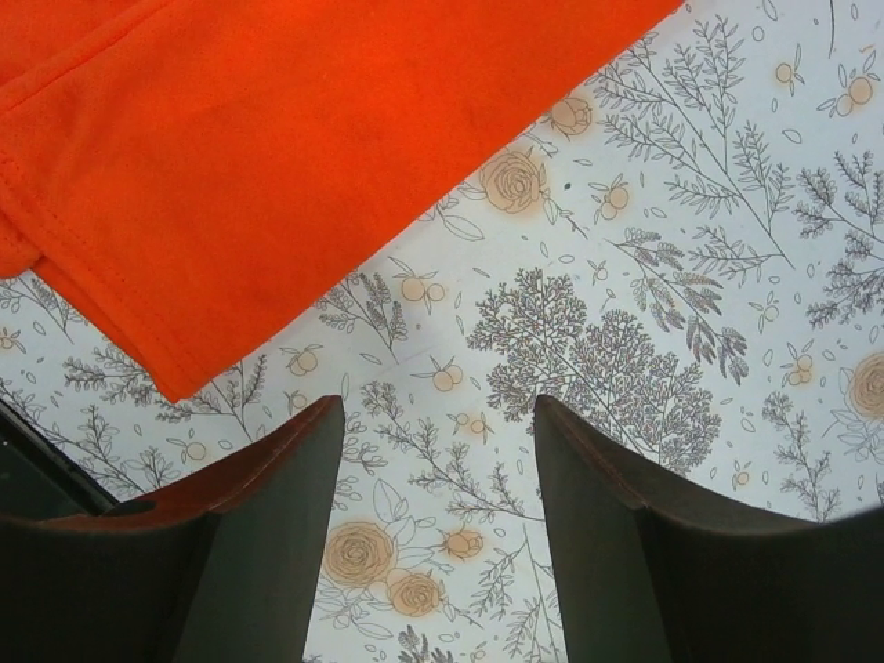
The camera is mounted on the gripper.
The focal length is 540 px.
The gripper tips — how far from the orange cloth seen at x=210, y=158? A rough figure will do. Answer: 0.15 metres
